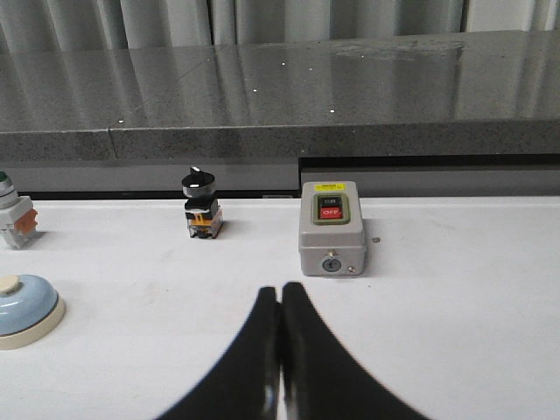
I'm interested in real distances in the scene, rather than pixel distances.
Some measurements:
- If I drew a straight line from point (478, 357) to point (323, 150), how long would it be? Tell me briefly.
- That's roughly 26.3 cm.
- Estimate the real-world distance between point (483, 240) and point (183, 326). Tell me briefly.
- roughly 29.6 cm
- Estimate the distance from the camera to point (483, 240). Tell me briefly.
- The camera is 42.7 cm from point (483, 240).
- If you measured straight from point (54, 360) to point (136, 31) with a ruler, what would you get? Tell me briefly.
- About 93.6 cm.
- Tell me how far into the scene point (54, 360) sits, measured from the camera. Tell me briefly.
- It's roughly 32.8 cm from the lens.
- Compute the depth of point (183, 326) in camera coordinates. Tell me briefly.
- Somewhere near 35.2 cm.
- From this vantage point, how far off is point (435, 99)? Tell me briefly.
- 53.0 cm or so.
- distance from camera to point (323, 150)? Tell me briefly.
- Looks like 48.8 cm.
